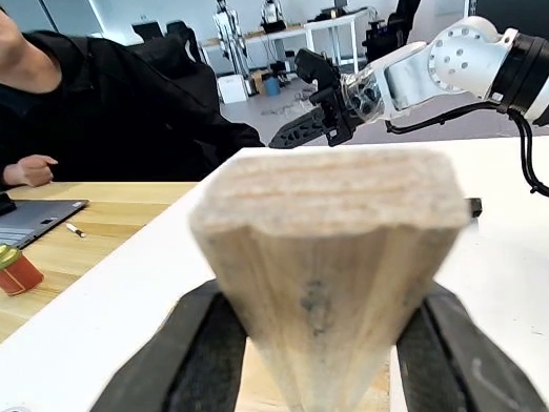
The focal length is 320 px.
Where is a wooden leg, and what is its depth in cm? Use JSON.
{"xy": [325, 245], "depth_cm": 5.8}
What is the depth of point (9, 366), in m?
0.35
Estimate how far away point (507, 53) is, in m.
0.26
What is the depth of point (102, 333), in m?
0.36
